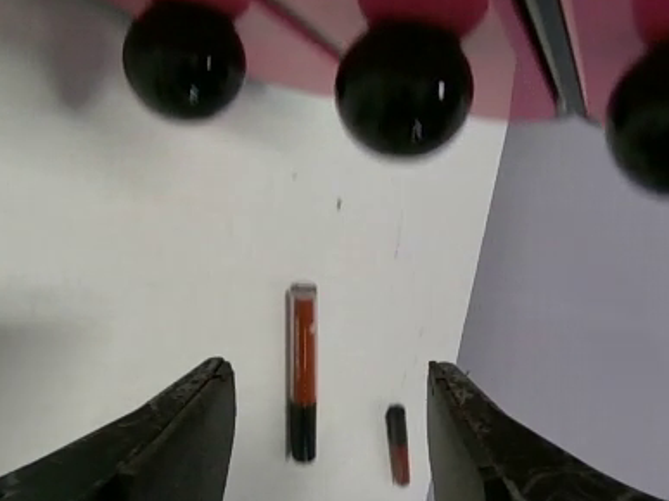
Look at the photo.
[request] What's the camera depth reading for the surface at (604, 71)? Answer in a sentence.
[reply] From the lens, the surface at (604, 71) is about 14.7 cm away.
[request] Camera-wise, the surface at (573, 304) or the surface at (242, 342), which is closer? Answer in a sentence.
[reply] In this photo, of the surface at (573, 304) and the surface at (242, 342), the one closer to the camera is the surface at (242, 342).
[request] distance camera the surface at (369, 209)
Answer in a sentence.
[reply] The surface at (369, 209) is at a depth of 40.3 cm.
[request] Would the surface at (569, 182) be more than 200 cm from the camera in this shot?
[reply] no
